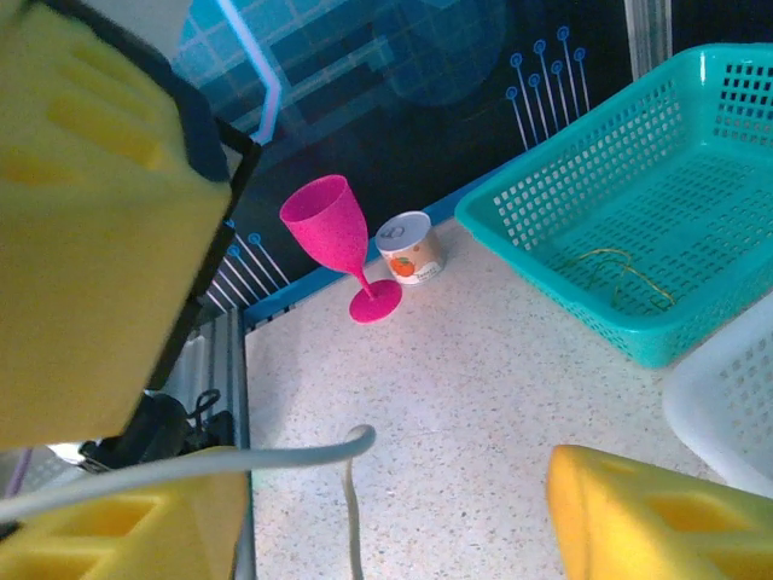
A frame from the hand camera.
Query: Could you tell me whether the small can would fit into a gap 100 millimetres wide?
Result: Yes
Query: Can you see whether the white perforated plastic basket located at (x=718, y=393) or the teal basket located at (x=634, y=216) is farther from the camera?
Result: teal basket
Query: Tell me the distance between the small can located at (x=406, y=241) and the teal basket located at (x=634, y=216). (Unit: mm) Digits only.
Result: 257
Query: Given the small can and the pink goblet, return the one closer to the camera.
Result: pink goblet
